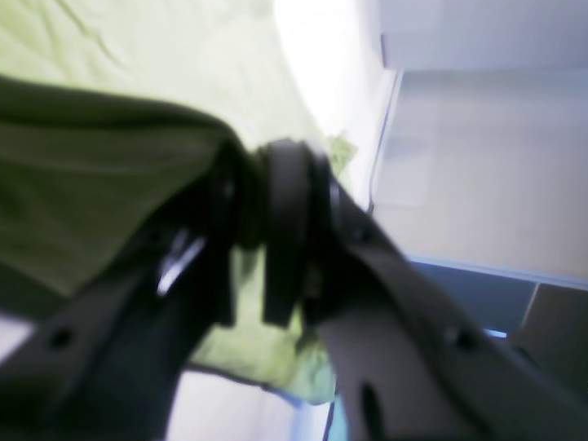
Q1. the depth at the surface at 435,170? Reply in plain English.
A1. It's 727 millimetres away.

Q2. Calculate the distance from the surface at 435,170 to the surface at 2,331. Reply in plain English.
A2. 668 millimetres

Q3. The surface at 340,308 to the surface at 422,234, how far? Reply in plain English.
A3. Around 637 millimetres, point to point.

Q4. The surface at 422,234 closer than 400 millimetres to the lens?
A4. No

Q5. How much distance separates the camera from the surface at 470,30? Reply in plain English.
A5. About 642 millimetres from the camera.

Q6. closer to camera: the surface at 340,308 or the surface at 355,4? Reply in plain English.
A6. Going with the surface at 340,308.

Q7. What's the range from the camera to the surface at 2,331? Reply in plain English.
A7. It's roughly 165 millimetres from the lens.

